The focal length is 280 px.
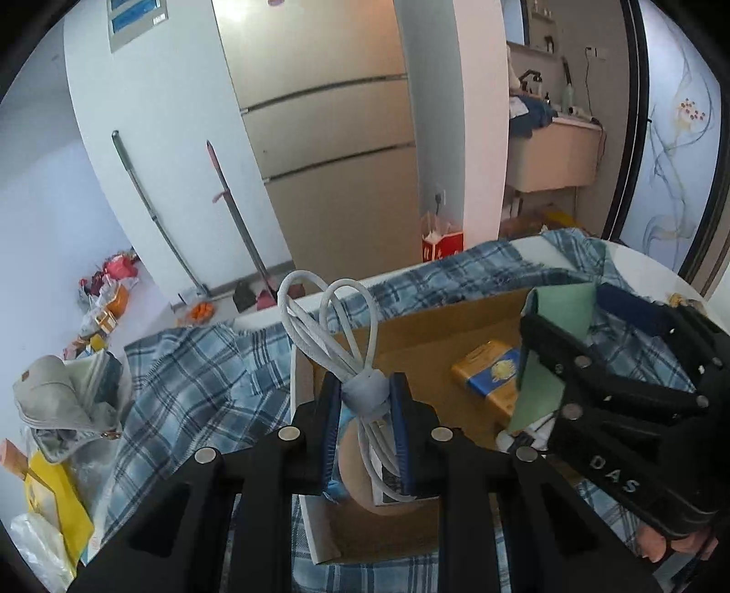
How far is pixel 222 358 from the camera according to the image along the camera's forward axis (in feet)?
0.944

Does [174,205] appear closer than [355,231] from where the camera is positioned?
No

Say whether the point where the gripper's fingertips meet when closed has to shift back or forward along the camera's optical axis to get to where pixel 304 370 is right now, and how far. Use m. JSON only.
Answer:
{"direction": "forward", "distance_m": 0.108}

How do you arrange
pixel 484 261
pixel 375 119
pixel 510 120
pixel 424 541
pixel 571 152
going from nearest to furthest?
pixel 424 541 → pixel 484 261 → pixel 375 119 → pixel 510 120 → pixel 571 152

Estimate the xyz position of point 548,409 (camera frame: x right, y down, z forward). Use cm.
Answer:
(12.5, 7.0, 15.2)

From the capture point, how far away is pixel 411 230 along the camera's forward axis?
1.068 meters

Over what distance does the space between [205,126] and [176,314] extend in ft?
3.878

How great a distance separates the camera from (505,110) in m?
0.842

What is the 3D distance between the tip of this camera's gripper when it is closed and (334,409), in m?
0.038

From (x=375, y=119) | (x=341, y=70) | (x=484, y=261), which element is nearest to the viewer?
(x=484, y=261)

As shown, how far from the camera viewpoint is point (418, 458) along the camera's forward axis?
69 millimetres

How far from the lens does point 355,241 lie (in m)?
1.035

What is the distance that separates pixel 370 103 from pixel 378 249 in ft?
1.841

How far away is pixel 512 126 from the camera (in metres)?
0.925

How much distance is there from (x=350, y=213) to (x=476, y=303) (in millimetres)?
791

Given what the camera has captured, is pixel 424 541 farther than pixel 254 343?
No

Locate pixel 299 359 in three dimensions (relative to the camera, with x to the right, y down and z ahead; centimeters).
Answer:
(-5.7, 4.5, 23.8)

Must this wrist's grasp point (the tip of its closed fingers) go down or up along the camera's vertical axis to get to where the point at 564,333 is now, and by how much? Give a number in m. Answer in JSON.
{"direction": "up", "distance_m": 0.023}

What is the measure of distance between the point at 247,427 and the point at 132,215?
5.047 feet

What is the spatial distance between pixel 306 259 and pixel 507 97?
1.084m

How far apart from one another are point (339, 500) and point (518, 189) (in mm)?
1488

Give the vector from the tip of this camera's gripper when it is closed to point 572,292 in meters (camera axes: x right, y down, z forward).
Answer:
(0.122, -0.044, 0.002)

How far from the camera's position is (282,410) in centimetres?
24.0

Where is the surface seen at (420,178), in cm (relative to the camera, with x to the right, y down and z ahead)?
(31.8, -73.7, 145.5)

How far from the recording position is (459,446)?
0.070 m

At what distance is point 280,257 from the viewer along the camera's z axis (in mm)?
1552

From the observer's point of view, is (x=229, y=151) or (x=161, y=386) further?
(x=229, y=151)
